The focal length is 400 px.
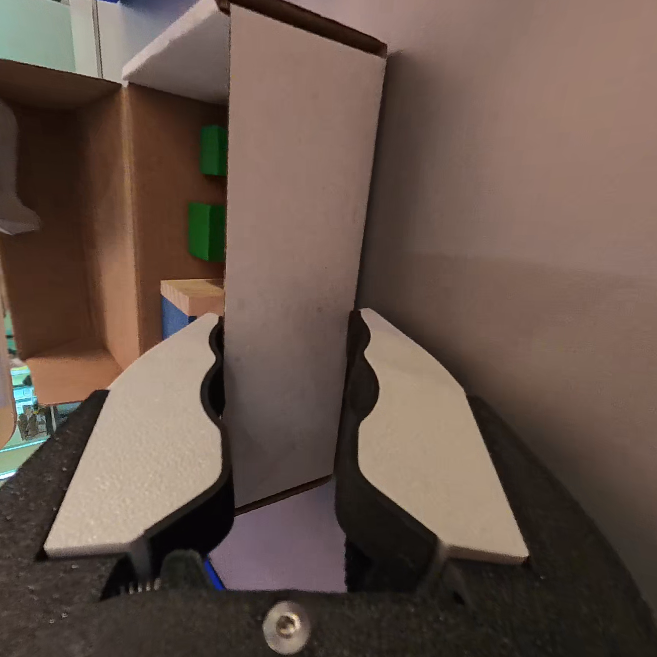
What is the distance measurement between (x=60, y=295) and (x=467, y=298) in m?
0.252

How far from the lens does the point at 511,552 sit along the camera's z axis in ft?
0.208

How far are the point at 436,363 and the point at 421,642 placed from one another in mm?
65

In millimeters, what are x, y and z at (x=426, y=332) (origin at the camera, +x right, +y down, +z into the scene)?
(29, 2, 126)

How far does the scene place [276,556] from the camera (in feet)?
0.712

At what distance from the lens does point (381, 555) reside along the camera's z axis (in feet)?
0.230

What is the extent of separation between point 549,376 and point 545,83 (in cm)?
6.5

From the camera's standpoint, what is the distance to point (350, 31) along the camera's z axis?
0.115m

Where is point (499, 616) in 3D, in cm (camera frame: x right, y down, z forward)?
(2.2, 3.9, 5.5)

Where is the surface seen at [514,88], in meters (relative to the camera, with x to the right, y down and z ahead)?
(0.043, -0.055, 0.101)

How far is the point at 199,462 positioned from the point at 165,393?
22 millimetres

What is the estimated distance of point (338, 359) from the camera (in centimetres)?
14.6

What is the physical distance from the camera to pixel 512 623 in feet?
0.179

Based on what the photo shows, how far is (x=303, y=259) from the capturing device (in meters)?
0.124

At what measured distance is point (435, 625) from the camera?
0.050 metres

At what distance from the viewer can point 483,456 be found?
0.080 meters

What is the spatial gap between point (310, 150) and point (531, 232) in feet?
0.202

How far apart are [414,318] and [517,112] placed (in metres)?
0.058
